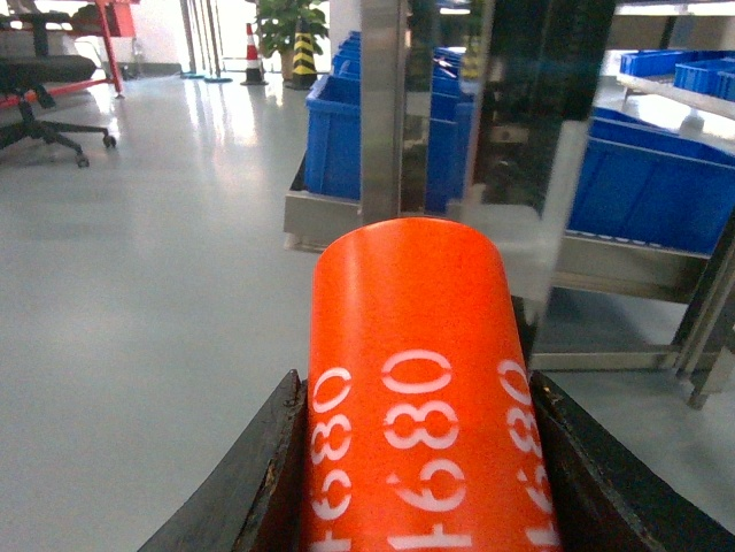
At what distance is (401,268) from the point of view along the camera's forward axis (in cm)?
8.6

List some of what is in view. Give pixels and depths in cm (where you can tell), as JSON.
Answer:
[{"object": "office chair", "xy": [48, 101]}, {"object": "traffic cone", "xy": [252, 59]}, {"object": "orange cylindrical capacitor", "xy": [414, 378], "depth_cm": 7.4}]

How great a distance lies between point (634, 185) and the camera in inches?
32.87

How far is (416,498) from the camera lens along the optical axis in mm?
66

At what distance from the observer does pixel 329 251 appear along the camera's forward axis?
96 mm

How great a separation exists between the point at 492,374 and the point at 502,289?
0.019 m

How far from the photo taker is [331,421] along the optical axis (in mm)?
76

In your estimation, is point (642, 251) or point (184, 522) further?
point (642, 251)

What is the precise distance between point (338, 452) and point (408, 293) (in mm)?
29

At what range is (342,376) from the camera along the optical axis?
0.079 metres

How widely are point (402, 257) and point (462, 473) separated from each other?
0.128ft

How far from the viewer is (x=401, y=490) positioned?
2.64 inches

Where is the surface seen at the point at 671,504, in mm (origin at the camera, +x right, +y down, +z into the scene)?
(41, 30, 63)

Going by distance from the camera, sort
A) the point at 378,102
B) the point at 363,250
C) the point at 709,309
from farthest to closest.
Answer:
the point at 709,309
the point at 378,102
the point at 363,250

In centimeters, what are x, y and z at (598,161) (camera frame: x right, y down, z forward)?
(39.2, -21.8, 80.4)

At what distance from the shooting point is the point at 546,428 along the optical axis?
0.078 metres

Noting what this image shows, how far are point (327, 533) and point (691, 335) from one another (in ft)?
3.333

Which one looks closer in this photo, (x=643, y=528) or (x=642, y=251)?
(x=643, y=528)
